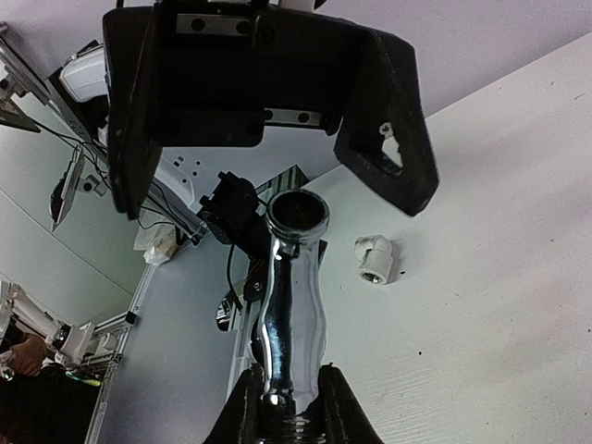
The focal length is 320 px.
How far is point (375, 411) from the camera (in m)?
0.267
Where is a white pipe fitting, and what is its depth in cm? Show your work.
Pixel: (373, 250)
Edges: (372, 236), (375, 283)
Size in pixels = sqrt((375 - 372)^2 + (283 - 236)^2) = 47 px
Physical size: about 5.6 cm
Depth = focal length * physical size / size in pixels = 320 * 5.6 / 47 = 38.1 cm
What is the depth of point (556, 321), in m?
0.202
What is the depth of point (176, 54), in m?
0.123
